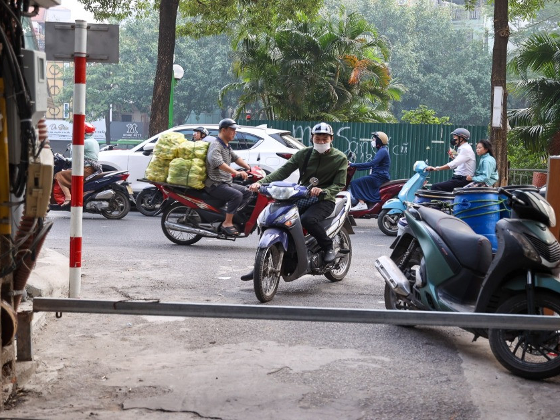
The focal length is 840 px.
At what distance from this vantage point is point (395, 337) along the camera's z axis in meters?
6.53

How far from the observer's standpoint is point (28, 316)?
16.9 feet

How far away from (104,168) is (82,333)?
11783 millimetres

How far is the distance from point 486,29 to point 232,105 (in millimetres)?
19448

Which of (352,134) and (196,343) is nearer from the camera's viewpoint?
(196,343)

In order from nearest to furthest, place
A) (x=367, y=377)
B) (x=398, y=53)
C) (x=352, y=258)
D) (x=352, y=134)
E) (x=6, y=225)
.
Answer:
1. (x=6, y=225)
2. (x=367, y=377)
3. (x=352, y=258)
4. (x=352, y=134)
5. (x=398, y=53)

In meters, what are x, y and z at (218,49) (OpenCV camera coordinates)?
(-4.47, -11.64, 60.86)

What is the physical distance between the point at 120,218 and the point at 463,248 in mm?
10300

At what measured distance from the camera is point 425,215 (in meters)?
6.49

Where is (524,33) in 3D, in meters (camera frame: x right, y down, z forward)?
(21.90, -15.77, 74.36)

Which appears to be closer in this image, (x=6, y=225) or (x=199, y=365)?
(x=6, y=225)

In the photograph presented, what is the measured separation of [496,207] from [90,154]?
33.0 ft

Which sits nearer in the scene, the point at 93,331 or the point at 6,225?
the point at 6,225

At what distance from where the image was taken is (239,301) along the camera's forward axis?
785 centimetres

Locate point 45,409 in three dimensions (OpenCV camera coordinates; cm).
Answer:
(-128, 109, 459)

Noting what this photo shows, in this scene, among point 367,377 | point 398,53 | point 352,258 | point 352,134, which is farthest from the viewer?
point 398,53

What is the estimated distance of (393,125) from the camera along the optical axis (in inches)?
991

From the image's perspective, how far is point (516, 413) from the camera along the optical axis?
468cm

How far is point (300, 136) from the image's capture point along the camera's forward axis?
2512cm

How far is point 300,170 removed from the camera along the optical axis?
8.53m

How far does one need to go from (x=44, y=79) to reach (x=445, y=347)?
3.47m

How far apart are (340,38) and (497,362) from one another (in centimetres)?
2428

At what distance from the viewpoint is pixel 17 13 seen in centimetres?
449
